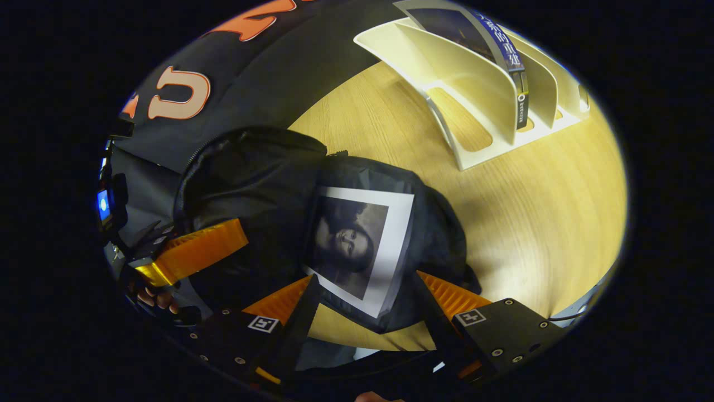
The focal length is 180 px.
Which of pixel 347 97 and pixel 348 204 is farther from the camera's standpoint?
pixel 347 97

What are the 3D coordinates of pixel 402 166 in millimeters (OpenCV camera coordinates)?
(65, -68, 257)

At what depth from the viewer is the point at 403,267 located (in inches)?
7.11

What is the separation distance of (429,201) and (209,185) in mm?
209

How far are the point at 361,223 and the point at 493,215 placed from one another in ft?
0.532

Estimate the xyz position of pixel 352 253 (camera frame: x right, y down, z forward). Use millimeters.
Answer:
(-8, 68, 225)

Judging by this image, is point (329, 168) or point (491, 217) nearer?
point (491, 217)

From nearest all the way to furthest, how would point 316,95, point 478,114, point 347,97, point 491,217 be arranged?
point 491,217, point 478,114, point 347,97, point 316,95

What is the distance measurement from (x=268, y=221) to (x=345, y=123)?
33.1cm

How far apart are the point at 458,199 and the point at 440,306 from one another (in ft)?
0.501

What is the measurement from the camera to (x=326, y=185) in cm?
28.1

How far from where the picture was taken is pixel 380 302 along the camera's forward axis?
189 millimetres

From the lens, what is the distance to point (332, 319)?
0.284 m

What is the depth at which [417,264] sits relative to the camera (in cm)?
17.5

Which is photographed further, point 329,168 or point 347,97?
point 347,97

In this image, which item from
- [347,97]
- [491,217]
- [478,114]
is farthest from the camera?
[347,97]

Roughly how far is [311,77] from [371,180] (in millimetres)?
481

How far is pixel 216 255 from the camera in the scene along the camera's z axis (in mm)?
103

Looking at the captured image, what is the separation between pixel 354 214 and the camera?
234 millimetres

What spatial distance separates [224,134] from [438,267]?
23.6cm

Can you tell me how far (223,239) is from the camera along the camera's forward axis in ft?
0.366

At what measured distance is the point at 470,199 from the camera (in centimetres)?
18.5

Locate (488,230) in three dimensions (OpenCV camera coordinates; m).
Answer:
(0.146, 0.030, 0.163)
